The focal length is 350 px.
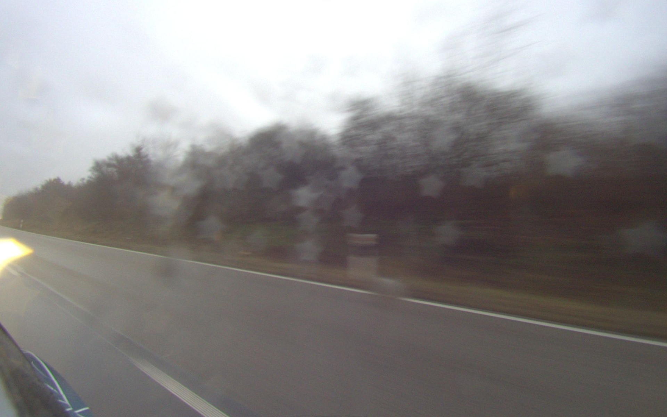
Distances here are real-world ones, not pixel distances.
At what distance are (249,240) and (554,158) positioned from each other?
11.4 meters

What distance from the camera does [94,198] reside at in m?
34.1

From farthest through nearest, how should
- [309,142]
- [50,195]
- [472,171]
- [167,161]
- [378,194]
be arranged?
[50,195], [167,161], [309,142], [378,194], [472,171]

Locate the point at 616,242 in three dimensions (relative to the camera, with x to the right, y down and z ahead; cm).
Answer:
(602, 71, 725)

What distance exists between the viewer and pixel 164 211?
24.2 metres

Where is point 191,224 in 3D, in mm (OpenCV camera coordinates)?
(-8075, 977, 20467)

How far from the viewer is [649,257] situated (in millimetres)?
6672

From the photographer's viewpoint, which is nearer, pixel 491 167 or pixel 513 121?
pixel 513 121

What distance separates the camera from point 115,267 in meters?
10.2

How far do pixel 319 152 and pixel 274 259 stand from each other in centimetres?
496

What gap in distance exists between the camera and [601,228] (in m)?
7.67

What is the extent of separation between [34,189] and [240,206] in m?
61.9

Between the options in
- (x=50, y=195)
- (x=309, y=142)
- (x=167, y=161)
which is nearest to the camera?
(x=309, y=142)

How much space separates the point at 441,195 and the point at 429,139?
7.35 ft

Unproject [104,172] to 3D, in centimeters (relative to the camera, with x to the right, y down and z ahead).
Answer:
(-2119, -321, 3276)

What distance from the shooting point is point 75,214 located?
39.8 m

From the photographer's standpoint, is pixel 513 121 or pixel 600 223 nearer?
pixel 600 223

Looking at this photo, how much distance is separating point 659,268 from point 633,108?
3765mm

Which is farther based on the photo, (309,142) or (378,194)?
(309,142)

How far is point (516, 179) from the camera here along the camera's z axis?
917cm

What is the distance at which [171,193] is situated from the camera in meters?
23.2

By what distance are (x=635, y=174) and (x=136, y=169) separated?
31.9 m

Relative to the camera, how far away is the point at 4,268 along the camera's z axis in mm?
10167
